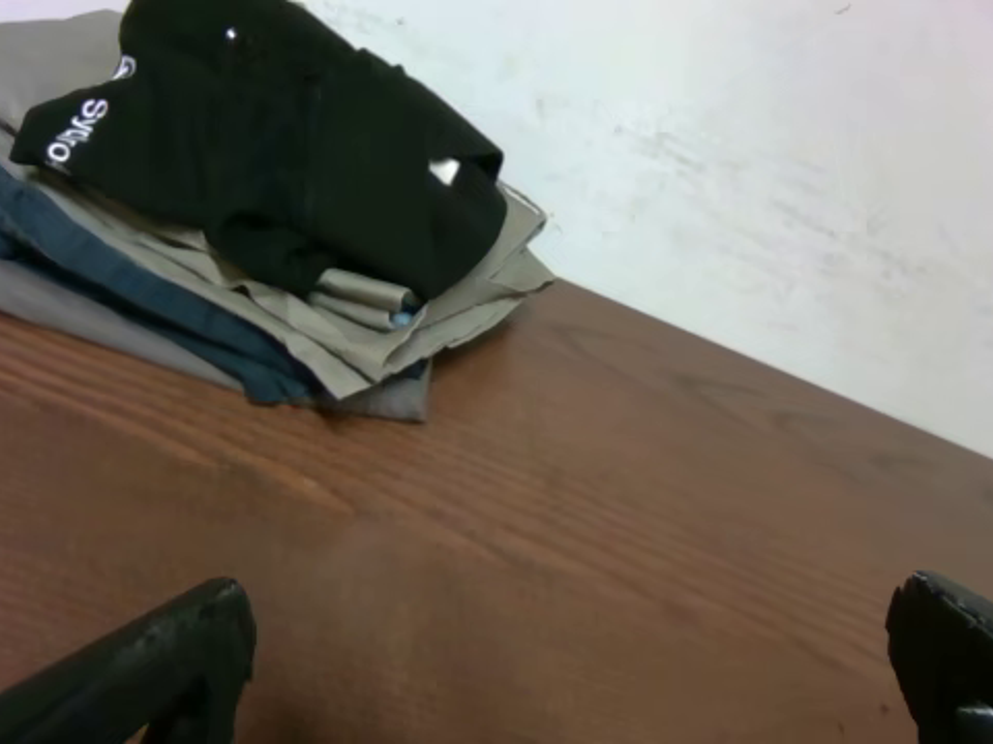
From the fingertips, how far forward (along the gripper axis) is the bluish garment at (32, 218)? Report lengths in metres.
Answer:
0.224 m
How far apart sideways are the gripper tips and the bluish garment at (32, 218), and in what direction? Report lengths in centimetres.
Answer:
24.0 cm left
